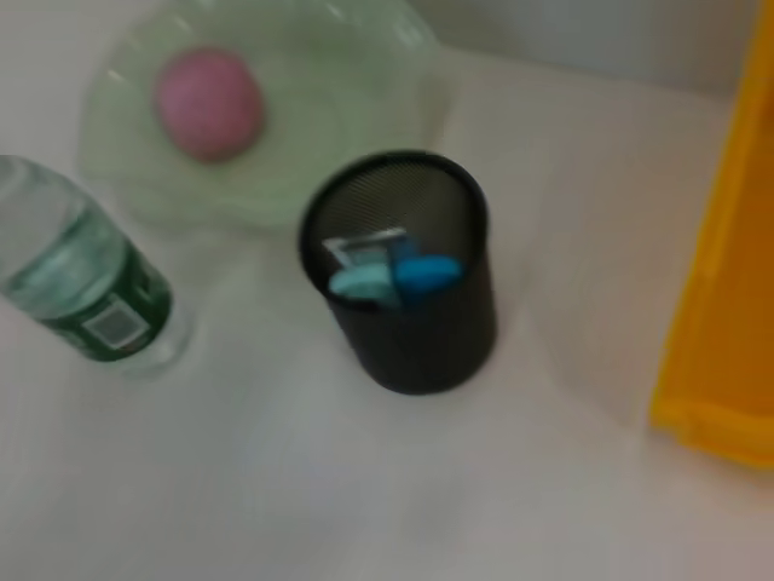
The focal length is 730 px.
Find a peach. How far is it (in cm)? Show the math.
Location: (208, 102)
Opposite edges: (166, 130), (252, 78)
Size in pixels = √((252 - 166)² + (130 - 78)²) = 100 px
True size ≈ 6.2 cm
Distance = focal length × true size / size in pixels = 730 × 6.2 / 100 = 45.3 cm
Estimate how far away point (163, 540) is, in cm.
36.9
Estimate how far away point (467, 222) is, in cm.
32.7
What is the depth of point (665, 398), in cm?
30.0
